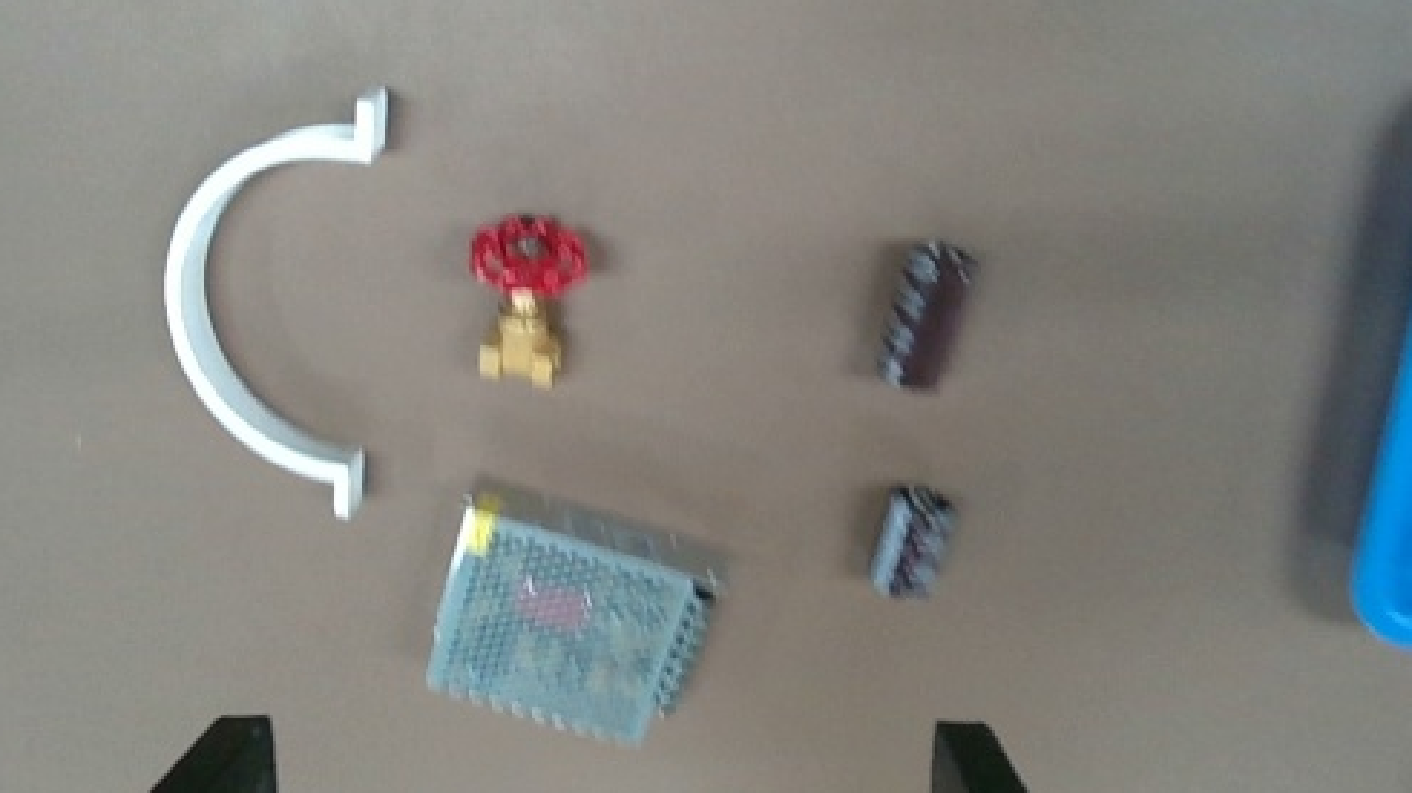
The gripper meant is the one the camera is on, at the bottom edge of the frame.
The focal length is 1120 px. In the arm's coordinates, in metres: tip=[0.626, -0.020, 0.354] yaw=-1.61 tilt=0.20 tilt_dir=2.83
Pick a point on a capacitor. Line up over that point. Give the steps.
Capacitor: pixel (936, 271)
Spot straight below the gripper: (693, 275)
Offset right in the image: about 0.106 m
Offset up in the image: about 0.005 m
Image right, in the arm's axes = (cos(yaw), sin(yaw)) = (cos(-1.61), sin(-1.61)) = (-0.039, -0.999)
Image up, in the arm's axes = (-sin(yaw), cos(yaw)) = (0.999, -0.039)
Move = offset right * image right + offset up * image up = 0.106 * (-0.039, -0.999) + 0.005 * (0.999, -0.039) = (0.001, -0.106) m
Goal = tip + move = (0.626, -0.020) + (0.001, -0.106) = (0.627, -0.126) m
Distance to move = sqrt(0.001^2 + (-0.106)^2) = 0.106 m
Already lined up (within 0.02 m)? 0.106 >= 0.02, so no
